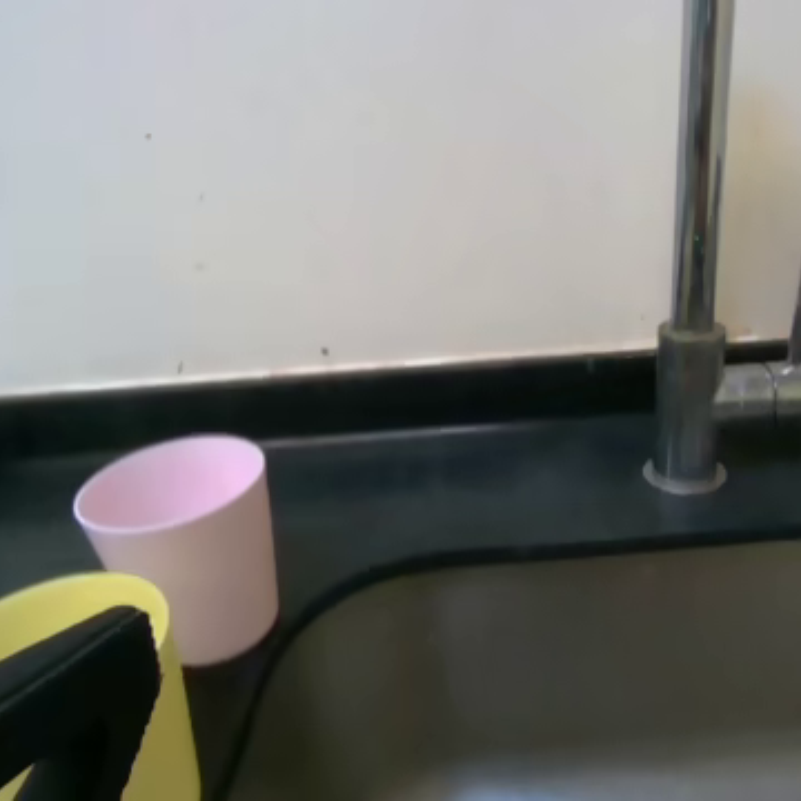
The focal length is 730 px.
Could you tell me how far to the left or right the yellow cup at <58, 601> is from the fingers (mm)?
159 to the left
Could you tell me how far to the left or right the chrome faucet is from the fingers (mm)?
107 to the right
Could you tell me how far to the left or right the pink cup at <188, 523> is from the fingers (mm)?
130 to the left
Would moving the gripper 200 mm in its pointing direction leave it still before the yellow cup at <58, 601>? Reply YES or NO.
NO.
How much more forward travel do the fingers need to be level with the pink cup at <188, 523> (mm)? Just the number.
159
Along the viewing direction, how far away is the chrome faucet (mm)? Just the number.
415
